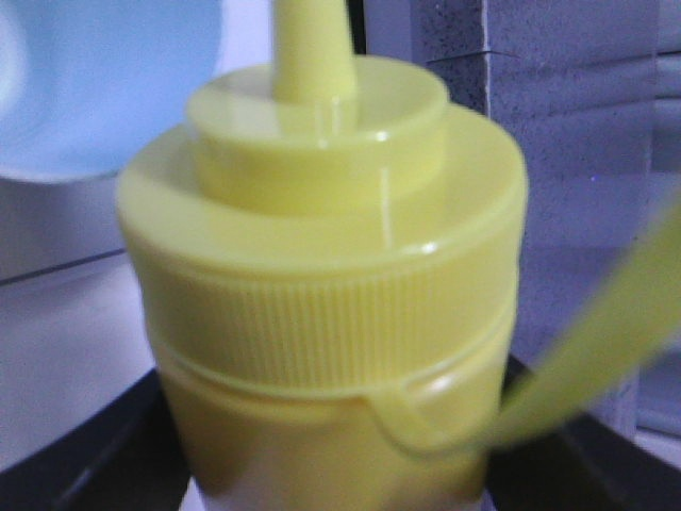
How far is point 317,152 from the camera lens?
0.064 meters

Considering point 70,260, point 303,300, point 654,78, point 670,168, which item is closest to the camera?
point 303,300

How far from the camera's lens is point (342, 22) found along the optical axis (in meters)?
0.071

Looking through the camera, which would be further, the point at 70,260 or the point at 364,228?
the point at 70,260

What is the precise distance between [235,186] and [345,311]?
2.2cm

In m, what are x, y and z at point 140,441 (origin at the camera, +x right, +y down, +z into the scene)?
(-0.031, 0.031, 0.083)

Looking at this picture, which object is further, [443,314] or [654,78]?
[654,78]

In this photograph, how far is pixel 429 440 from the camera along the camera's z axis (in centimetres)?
7.4

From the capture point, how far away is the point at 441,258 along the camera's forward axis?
0.063 metres

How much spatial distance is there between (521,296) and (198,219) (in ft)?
1.108

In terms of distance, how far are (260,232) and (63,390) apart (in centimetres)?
16.9

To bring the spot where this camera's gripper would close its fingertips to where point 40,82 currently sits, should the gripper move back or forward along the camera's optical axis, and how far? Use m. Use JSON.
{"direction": "forward", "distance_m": 0.034}

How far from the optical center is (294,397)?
0.068m

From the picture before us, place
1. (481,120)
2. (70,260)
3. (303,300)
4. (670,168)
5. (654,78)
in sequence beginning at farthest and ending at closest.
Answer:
(670,168), (654,78), (70,260), (481,120), (303,300)

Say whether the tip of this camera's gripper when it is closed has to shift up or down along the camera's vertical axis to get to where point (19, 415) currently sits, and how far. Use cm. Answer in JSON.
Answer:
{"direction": "down", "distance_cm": 2.8}

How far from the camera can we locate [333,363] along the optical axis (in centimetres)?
6.5

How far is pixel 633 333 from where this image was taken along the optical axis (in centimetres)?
7.0

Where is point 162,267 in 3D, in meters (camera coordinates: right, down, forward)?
(-0.022, 0.003, 0.066)

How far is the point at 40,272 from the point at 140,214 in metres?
0.122

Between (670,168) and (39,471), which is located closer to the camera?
(39,471)

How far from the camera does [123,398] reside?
88 millimetres

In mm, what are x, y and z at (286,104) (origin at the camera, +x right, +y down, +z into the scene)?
(-7, -19, 73)

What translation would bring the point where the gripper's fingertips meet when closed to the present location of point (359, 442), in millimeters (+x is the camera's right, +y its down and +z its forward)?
(0, -5, -45)

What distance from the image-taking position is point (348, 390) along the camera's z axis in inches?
2.65

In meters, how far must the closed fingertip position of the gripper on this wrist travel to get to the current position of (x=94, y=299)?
0.126

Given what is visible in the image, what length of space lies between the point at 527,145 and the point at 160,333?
0.326 metres

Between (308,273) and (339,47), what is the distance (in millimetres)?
33
